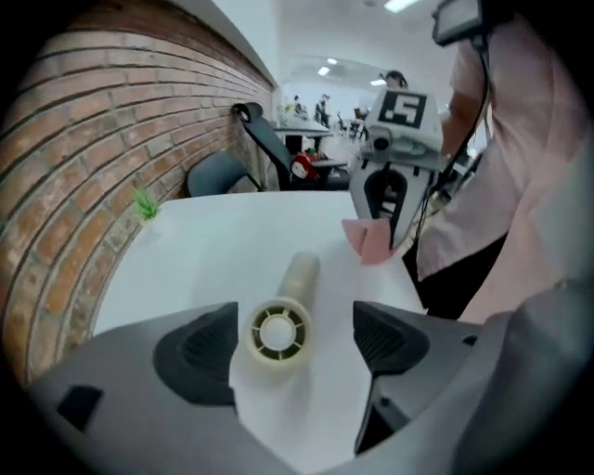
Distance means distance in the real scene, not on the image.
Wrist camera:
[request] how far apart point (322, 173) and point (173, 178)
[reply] 32.8 inches.
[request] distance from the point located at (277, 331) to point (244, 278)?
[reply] 3.6 inches.
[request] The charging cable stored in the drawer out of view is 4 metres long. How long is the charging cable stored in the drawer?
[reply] The charging cable is 4 metres long.
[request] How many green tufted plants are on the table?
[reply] There is one green tufted plant on the table.
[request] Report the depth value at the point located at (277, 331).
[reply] 5.5 inches.
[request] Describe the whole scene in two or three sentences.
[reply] A gripper's two dark jaws reach over a white table with a pale tube-shaped object on it, while a second gripper with a black-and-white marker holds something pink. A person in a light pink top stands on the right, and a brick wall runs along the left. Chairs and other people can be seen in the bright room behind.
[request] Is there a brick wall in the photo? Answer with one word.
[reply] Yes
